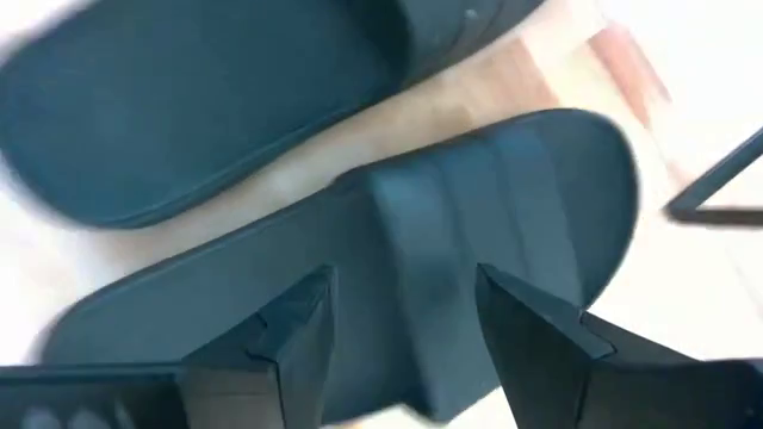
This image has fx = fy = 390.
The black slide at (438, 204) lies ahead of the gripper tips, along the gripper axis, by 31 mm.
